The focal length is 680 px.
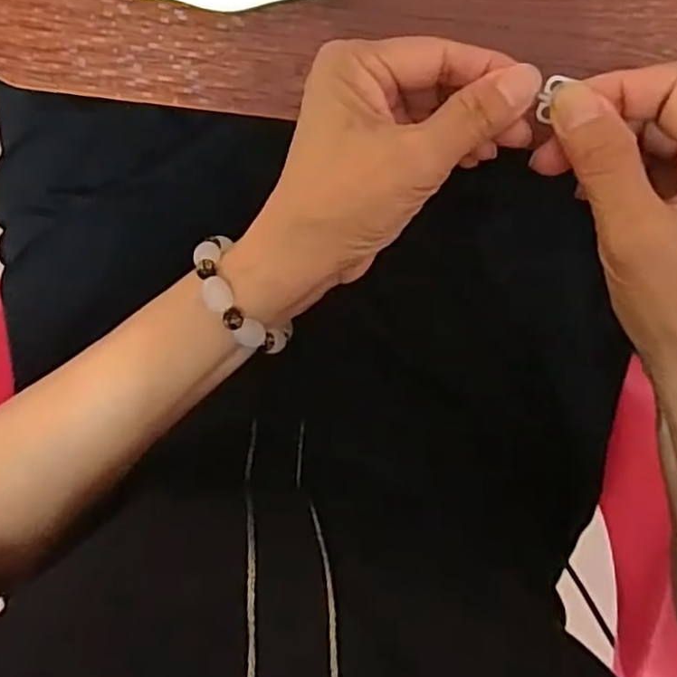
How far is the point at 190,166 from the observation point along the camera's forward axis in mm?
457

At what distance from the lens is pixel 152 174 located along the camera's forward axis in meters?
0.448

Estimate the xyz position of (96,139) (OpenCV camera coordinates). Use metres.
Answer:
(-0.157, -0.128, 0.414)

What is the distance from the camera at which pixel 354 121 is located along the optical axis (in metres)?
0.237

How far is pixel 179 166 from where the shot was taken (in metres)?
0.454

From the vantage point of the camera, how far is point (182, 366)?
0.272 meters

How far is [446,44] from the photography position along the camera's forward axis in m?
0.245

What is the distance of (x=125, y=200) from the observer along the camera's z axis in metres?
0.446

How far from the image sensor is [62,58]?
0.303 m

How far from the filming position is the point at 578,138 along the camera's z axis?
240 mm

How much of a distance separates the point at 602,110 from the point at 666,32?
0.323 feet

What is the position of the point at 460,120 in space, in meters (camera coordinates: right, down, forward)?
(0.043, -0.078, 0.235)

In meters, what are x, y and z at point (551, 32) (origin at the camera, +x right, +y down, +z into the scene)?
(0.100, -0.143, 0.300)
